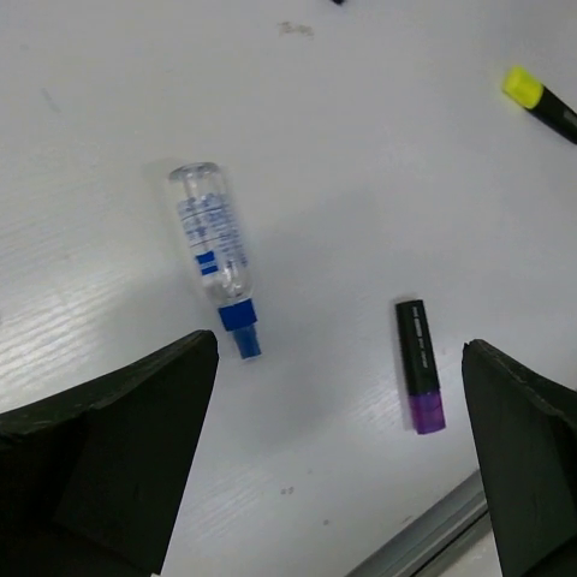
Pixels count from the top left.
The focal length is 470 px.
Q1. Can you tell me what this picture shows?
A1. Two dark gripper fingers reach over a pale, scuffed surface where a clear container with a blue cap and dark markers with purple and yellow ends are lying.

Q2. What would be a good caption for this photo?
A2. Stationery scattered on a pale tabletop beneath a gripper.

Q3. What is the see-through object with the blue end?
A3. It looks like a small clear plastic bottle or glue tube with a blue cap.

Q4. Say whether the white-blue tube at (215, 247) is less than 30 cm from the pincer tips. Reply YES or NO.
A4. YES

